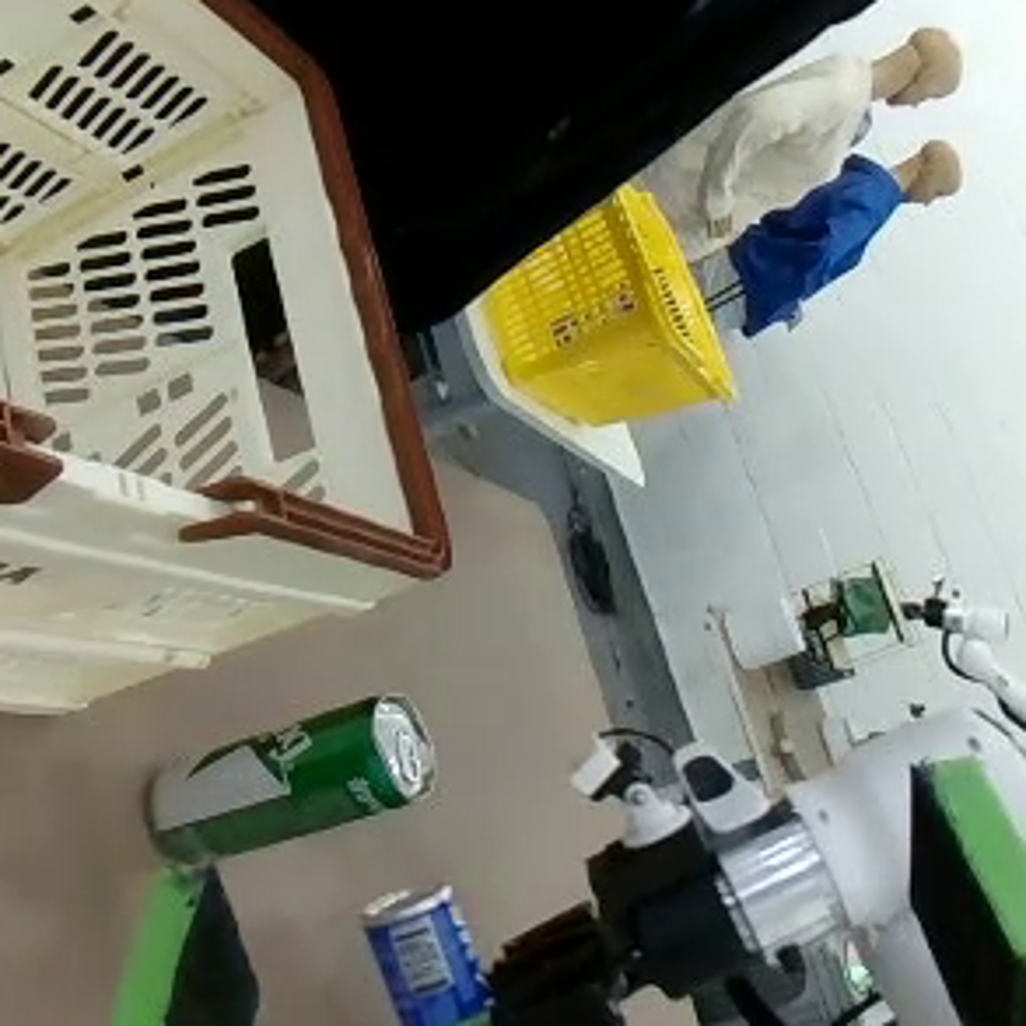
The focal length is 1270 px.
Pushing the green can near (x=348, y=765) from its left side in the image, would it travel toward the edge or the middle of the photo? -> The middle
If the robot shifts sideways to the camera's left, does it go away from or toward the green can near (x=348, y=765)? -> Toward
